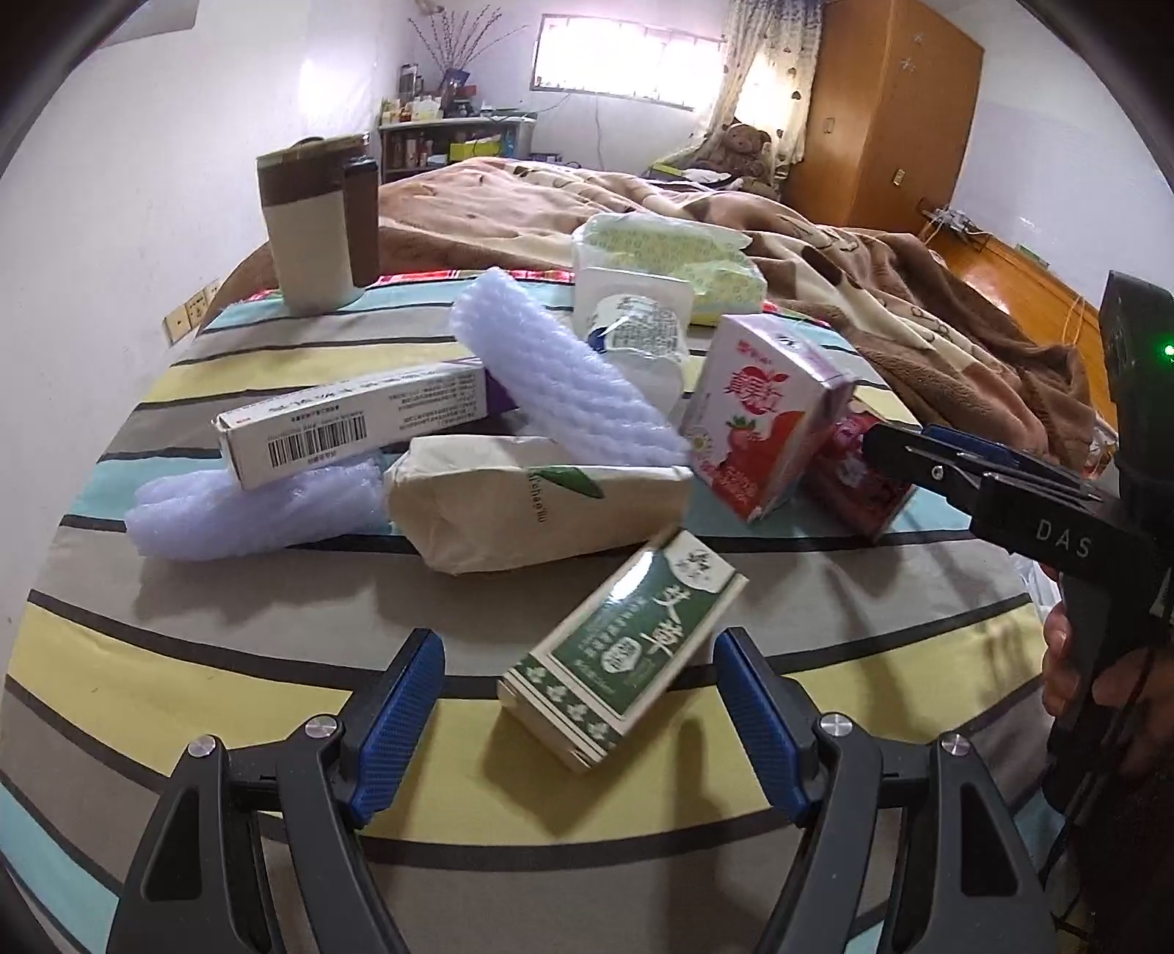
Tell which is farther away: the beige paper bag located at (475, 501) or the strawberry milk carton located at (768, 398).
strawberry milk carton

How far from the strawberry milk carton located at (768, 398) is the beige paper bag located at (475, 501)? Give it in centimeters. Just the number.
11

